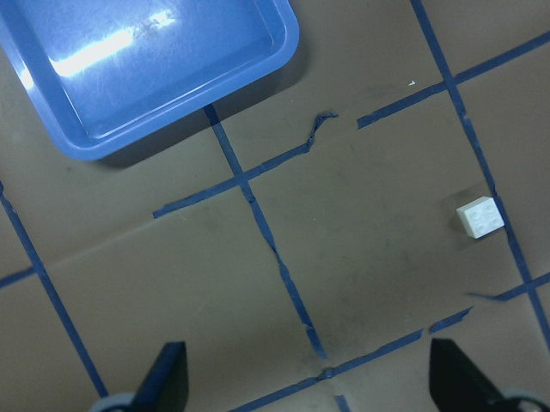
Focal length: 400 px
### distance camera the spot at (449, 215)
429 millimetres

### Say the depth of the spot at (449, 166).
424 millimetres

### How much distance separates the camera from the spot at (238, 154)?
422 millimetres

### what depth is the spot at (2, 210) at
429 millimetres

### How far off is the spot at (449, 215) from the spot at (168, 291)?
314 millimetres

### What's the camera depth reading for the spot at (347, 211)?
428 millimetres

